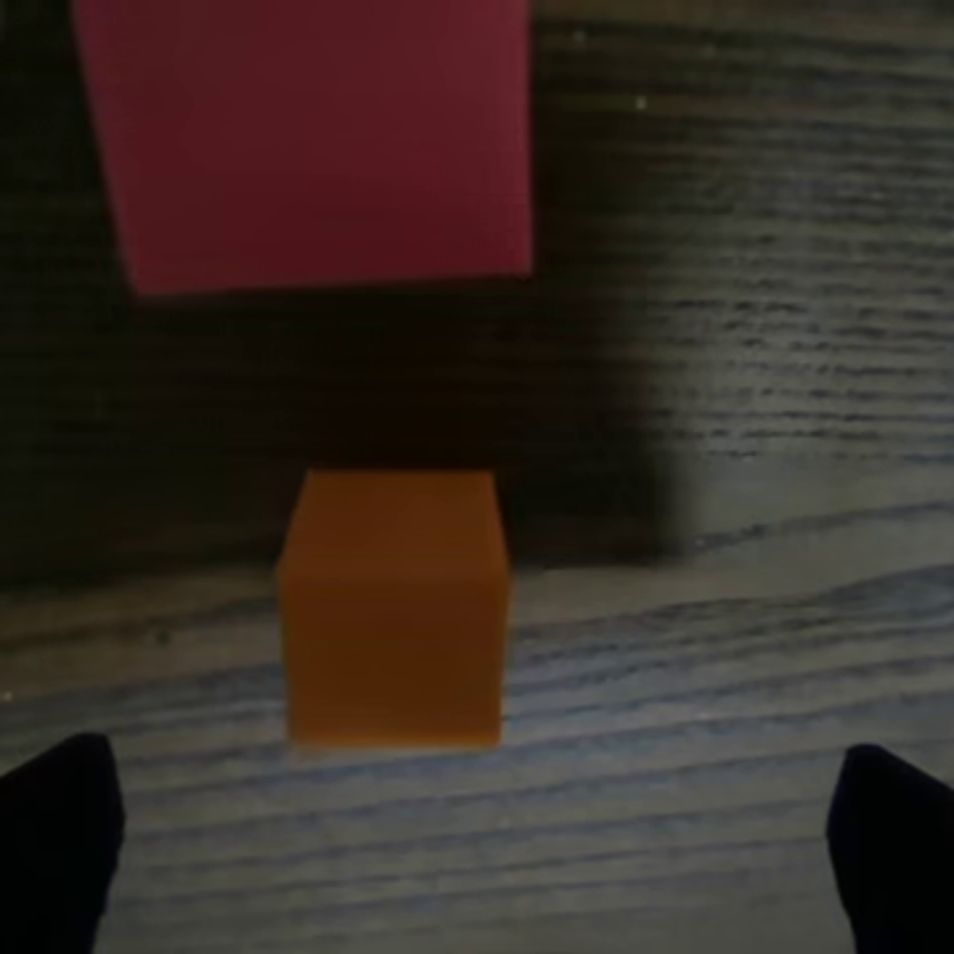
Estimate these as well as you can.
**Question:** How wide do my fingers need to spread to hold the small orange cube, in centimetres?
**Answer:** about 2.5 centimetres

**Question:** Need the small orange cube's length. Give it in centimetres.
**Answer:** about 3.4 centimetres

